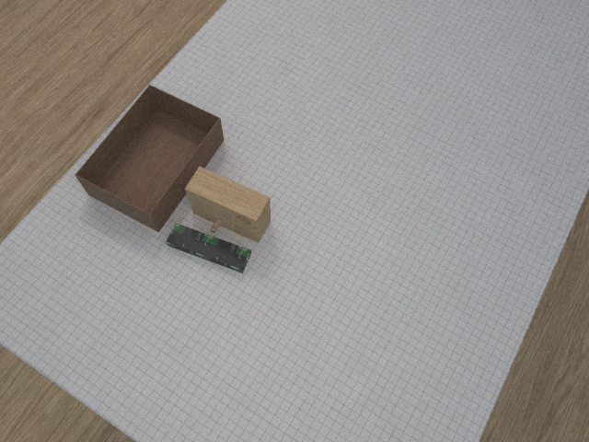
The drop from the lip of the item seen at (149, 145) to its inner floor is 0.074 m.
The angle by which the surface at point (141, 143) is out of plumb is 90°.
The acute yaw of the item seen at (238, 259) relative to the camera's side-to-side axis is 21°.
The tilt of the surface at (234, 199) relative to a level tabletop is 0°.
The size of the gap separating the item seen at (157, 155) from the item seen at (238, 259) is 0.023 m.
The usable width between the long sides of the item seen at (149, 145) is 0.155 m.
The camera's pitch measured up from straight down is 25°.
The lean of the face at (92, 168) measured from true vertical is 0°.
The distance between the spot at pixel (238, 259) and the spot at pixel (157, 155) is 0.279 m.
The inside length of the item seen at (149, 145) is 0.225 m.
